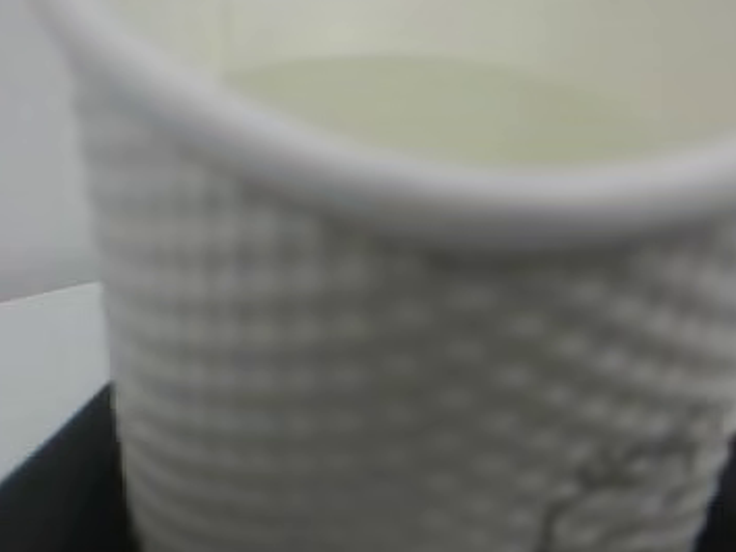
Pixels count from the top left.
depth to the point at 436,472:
7 cm
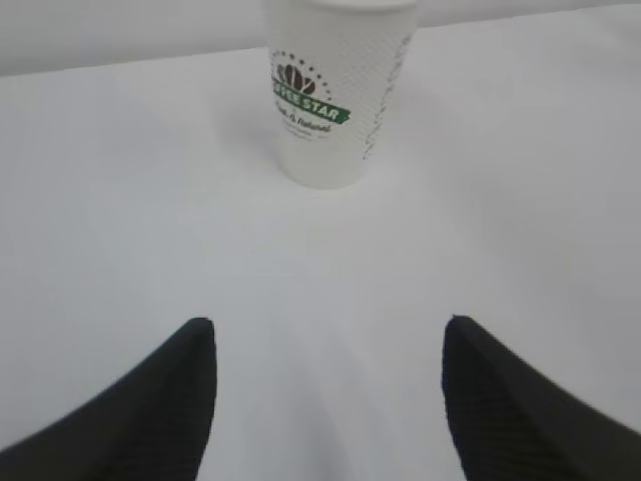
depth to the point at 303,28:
23 cm
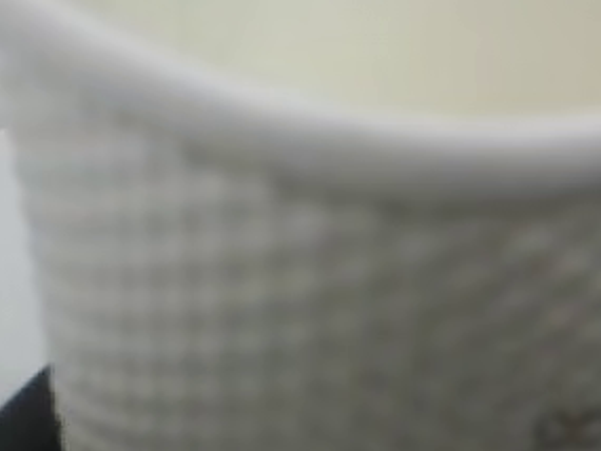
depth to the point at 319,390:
7 cm
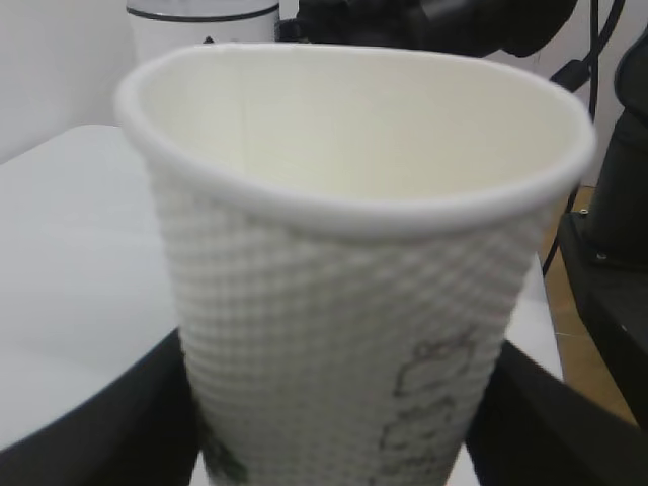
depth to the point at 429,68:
11 cm
